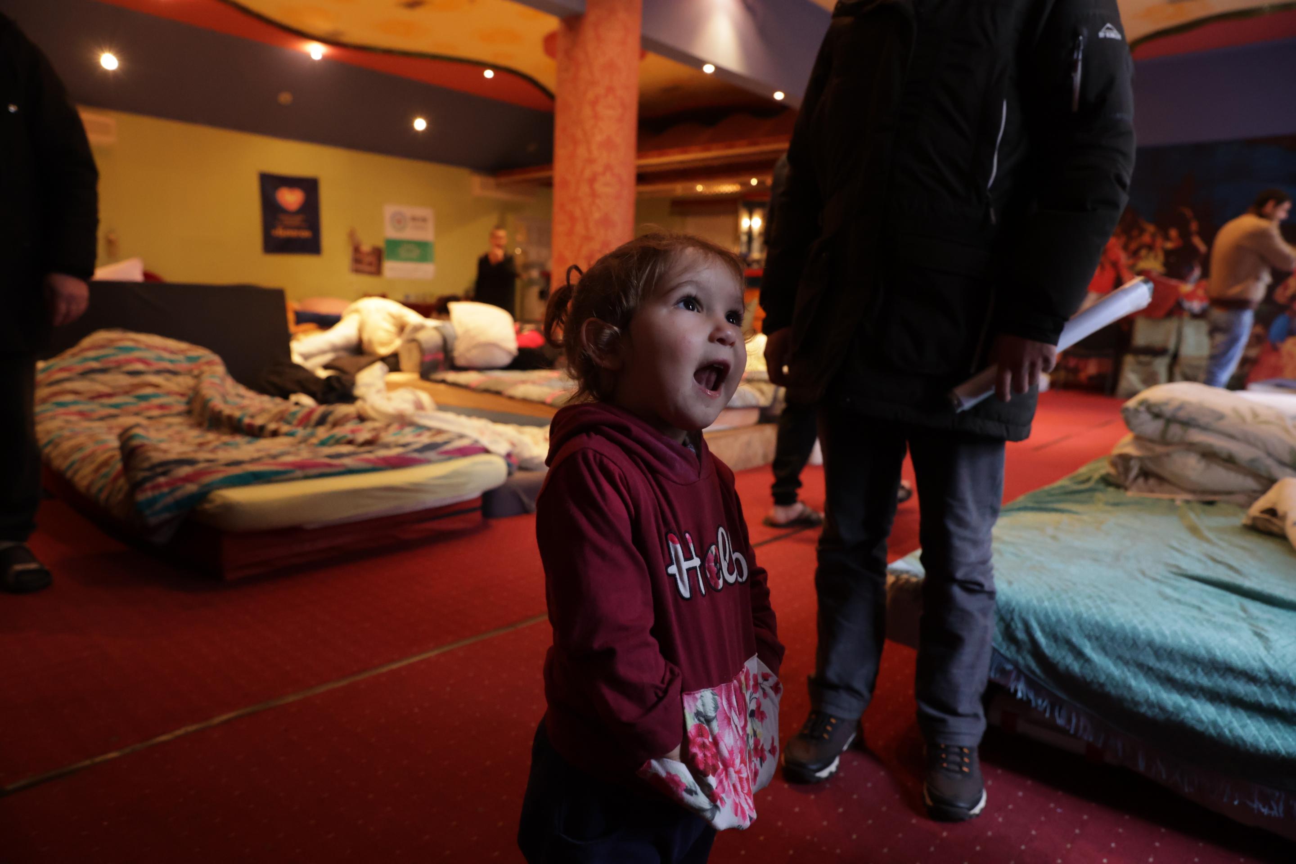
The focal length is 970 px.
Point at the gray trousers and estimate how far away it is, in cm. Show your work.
Location: (945, 566)
Endpoints: (898, 424), (929, 740)
Size in the image = √((929 − 898)² + (740 − 424)²) = 318 px
True size ≈ 67.4 cm
Depth = focal length × true size ÷ size in the image = 970 × 67.4 ÷ 318 = 205.6 cm
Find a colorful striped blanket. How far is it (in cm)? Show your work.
Location: (196, 432)
Endpoints: (37, 412), (483, 451)
Size in the image = √((483 − 37)² + (451 − 412)²) = 448 px
True size ≈ 168.1 cm
Depth = focal length × true size ÷ size in the image = 970 × 168.1 ÷ 448 = 364.0 cm
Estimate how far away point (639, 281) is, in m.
1.450
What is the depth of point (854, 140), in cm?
196.1
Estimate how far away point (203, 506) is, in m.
2.919
